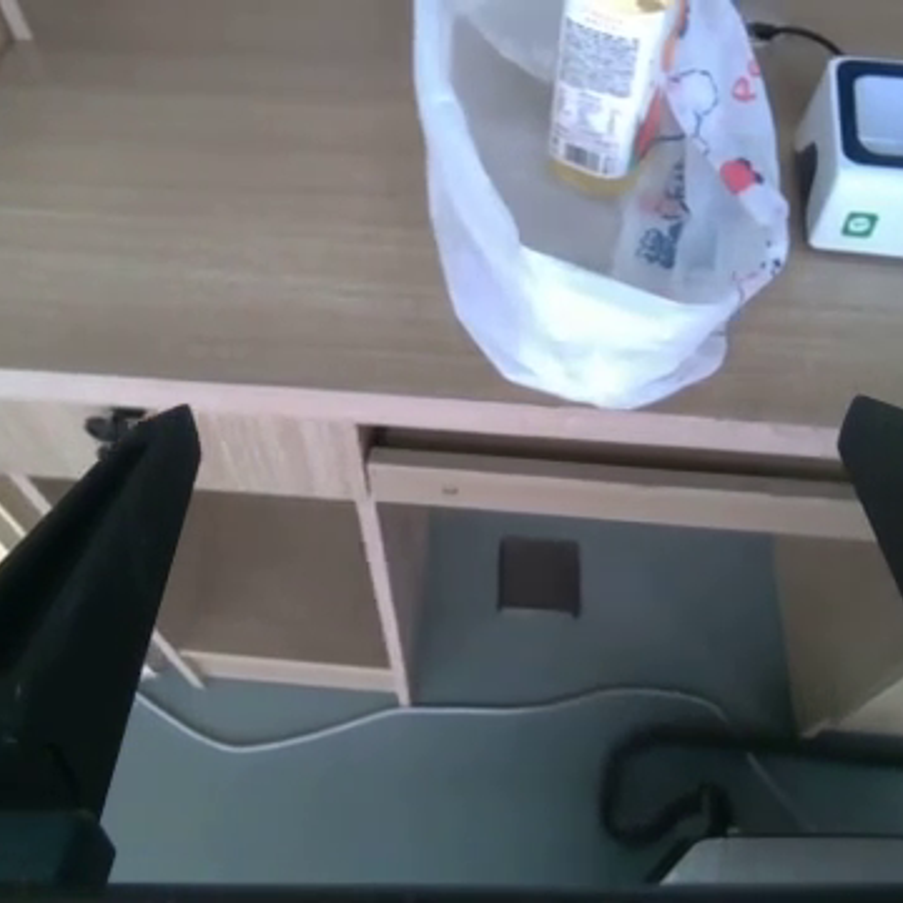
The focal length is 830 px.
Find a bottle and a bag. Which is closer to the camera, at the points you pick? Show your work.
Bottle: pixel (620, 36), depth ≈ 45.9 cm
Bag: pixel (598, 284), depth ≈ 37.4 cm
Compare the depths: 37.4 < 45.9
Closer to the camera: bag
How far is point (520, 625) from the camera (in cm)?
113.8
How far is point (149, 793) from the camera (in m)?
1.026
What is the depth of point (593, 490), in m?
0.556
